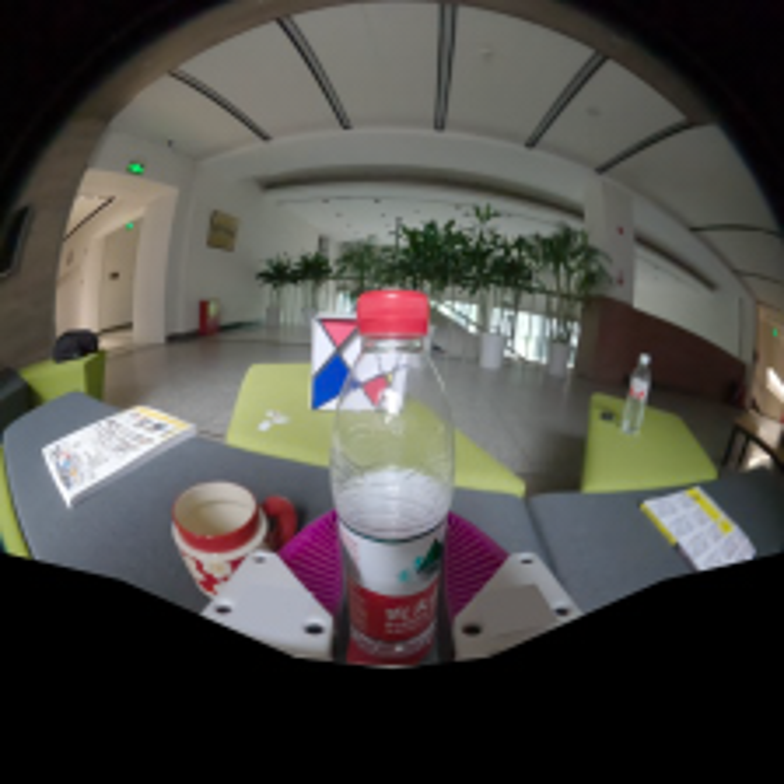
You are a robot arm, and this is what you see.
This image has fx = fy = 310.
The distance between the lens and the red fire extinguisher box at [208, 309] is 164.0 inches.
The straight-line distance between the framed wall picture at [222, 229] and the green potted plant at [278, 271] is 60.0 inches.
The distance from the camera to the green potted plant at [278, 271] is 214.8 inches.
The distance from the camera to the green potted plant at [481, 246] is 127.6 inches.
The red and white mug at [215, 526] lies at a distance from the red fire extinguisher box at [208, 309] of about 199.6 inches.
